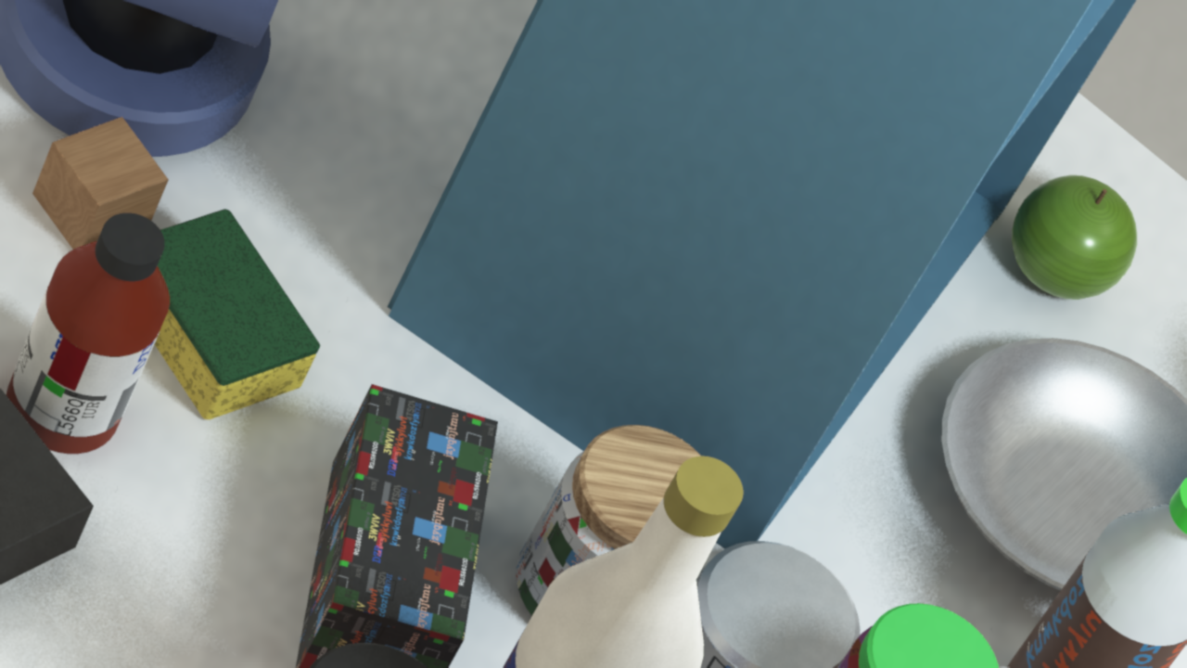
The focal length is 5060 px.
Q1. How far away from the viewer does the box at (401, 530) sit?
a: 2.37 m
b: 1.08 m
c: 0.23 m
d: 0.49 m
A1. a

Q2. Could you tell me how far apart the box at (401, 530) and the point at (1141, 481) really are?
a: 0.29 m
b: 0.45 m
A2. b

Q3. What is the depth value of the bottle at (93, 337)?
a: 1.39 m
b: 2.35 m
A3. b

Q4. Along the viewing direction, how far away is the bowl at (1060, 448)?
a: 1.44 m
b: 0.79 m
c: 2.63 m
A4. c

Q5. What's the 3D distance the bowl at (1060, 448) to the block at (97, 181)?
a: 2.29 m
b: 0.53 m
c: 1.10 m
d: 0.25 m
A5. b

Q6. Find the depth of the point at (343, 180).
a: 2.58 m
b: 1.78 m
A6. a

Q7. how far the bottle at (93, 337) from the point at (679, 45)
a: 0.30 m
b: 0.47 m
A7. a

